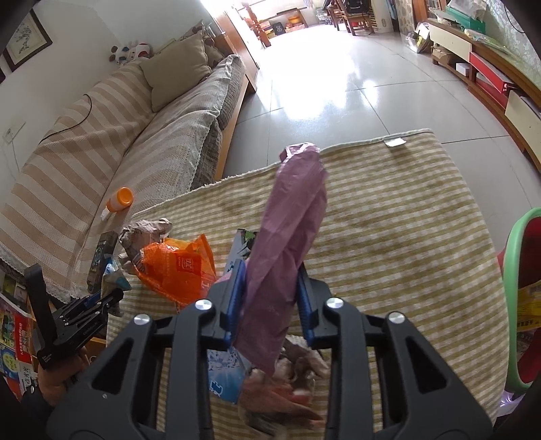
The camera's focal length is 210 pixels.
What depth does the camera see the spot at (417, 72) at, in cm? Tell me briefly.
The camera is separated from the spot at (417, 72) by 93.3 cm.

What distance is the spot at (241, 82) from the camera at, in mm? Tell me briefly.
The spot at (241, 82) appears at a camera distance of 1155 mm.

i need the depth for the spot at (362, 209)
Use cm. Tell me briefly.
The spot at (362, 209) lies at roughly 18.8 cm from the camera.

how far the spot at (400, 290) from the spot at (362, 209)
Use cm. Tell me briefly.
The spot at (362, 209) lies at a distance from the spot at (400, 290) of about 8.6 cm.

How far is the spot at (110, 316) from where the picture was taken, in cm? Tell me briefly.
In this image, the depth of the spot at (110, 316) is roughly 24.9 cm.

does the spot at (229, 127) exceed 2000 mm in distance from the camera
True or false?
False

